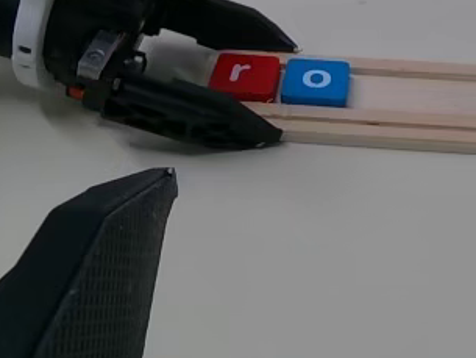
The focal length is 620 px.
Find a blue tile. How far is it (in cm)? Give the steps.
Location: (314, 82)
Edges: (283, 80), (349, 84)
Size in pixels = √((349 − 283)² + (84 − 80)²) = 66 px
Real size ≈ 3.4 cm
Depth = focal length × real size ÷ size in pixels = 620 × 3.4 ÷ 66 = 31.9 cm
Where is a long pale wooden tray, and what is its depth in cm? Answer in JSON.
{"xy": [442, 107], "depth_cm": 32.9}
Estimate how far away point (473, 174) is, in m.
0.292
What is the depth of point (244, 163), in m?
0.289
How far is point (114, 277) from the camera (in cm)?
7.5
